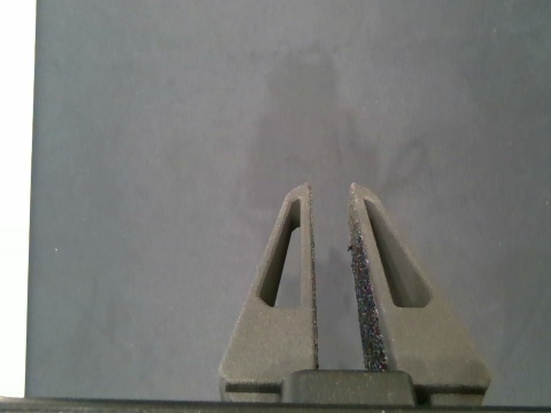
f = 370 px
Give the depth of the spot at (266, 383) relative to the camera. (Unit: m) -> About 0.065 m.
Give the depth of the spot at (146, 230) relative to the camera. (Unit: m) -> About 0.326 m.
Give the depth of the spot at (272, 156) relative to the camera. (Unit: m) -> About 0.321 m.
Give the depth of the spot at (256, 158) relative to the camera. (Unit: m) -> About 0.322 m.
